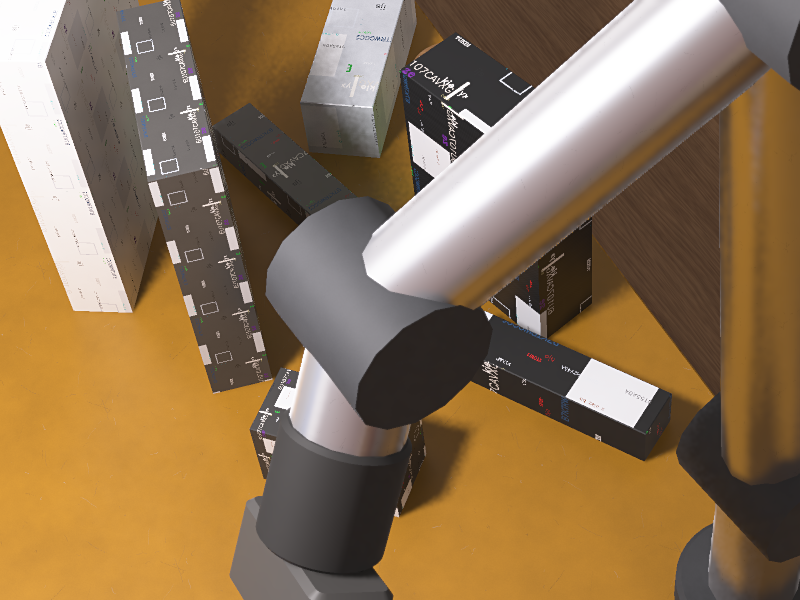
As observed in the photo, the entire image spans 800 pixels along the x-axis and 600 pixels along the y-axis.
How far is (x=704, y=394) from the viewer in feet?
4.52

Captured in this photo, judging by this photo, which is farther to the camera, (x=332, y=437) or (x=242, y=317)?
(x=242, y=317)

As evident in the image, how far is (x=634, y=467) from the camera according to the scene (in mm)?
1339

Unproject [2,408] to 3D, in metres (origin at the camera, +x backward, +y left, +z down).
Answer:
(-1.432, 0.342, 0.093)

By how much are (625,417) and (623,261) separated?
1148 mm

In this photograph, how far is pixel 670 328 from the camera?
93.16 inches

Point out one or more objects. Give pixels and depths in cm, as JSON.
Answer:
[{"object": "box", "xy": [574, 389], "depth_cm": 134.2}]

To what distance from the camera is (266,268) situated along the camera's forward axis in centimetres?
150.3

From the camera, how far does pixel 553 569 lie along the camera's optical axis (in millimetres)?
1289

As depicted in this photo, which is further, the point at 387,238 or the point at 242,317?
the point at 242,317

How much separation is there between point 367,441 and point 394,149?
2.400 ft

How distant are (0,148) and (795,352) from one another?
3.077 feet

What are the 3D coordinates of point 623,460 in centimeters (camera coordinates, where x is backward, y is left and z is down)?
(-134.4, -18.1, 13.0)

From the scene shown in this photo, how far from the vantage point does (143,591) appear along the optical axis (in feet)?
4.29

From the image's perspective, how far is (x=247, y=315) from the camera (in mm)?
1352

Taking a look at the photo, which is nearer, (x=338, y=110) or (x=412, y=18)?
(x=338, y=110)

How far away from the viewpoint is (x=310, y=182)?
1.51m

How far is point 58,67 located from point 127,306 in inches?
10.83
